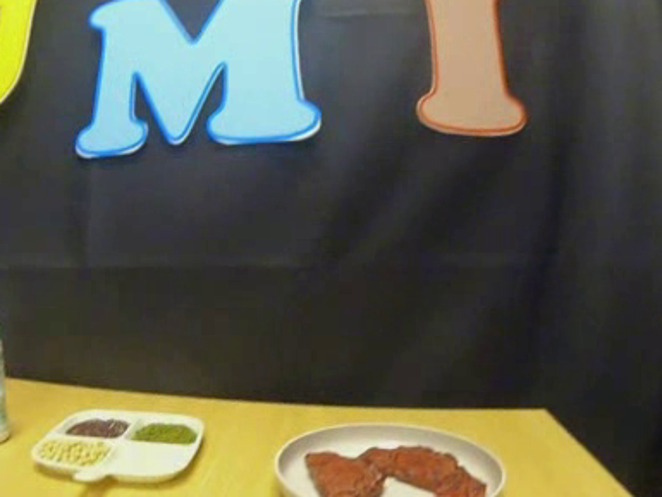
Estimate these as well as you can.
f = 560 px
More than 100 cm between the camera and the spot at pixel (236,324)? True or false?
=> false
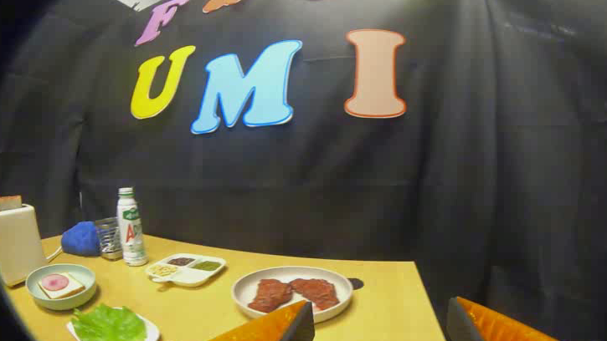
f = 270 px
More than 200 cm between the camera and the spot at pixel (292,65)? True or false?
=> false
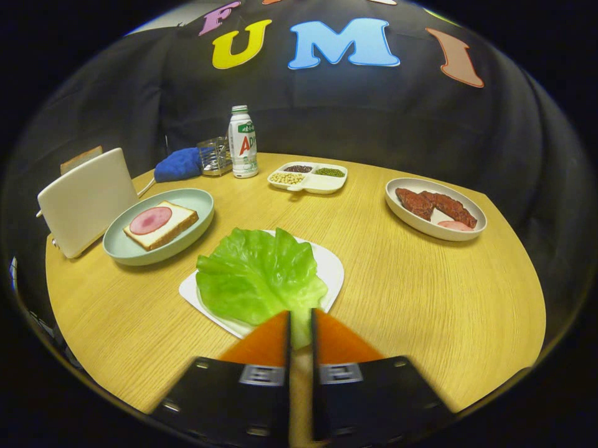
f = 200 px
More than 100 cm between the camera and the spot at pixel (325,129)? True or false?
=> false
